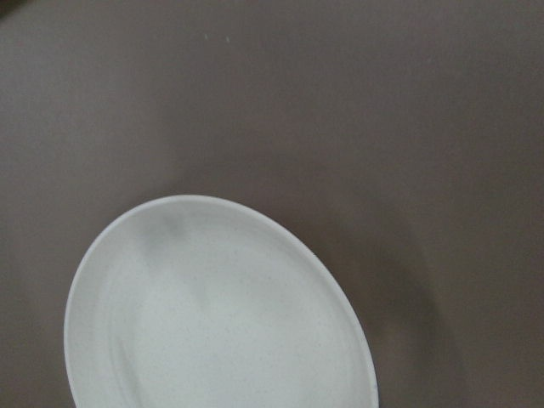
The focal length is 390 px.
For this image, determine the depth of pixel (x=328, y=200). 8 in
closer to camera: pixel (x=75, y=201) or pixel (x=402, y=185)? Pixel (x=402, y=185)
Can you tell how far pixel (x=447, y=235) is from the camera? 7 in
